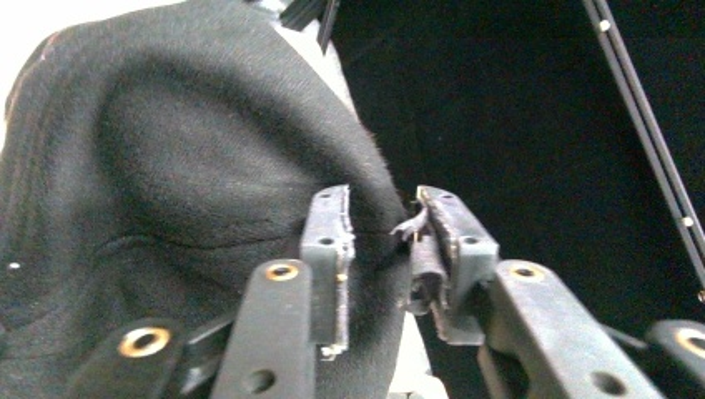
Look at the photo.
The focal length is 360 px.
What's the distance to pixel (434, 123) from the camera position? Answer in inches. 50.0 in
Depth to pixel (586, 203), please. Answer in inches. 38.7 in
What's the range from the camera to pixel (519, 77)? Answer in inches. 41.8 in
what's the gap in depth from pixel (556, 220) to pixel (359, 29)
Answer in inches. 15.6 in
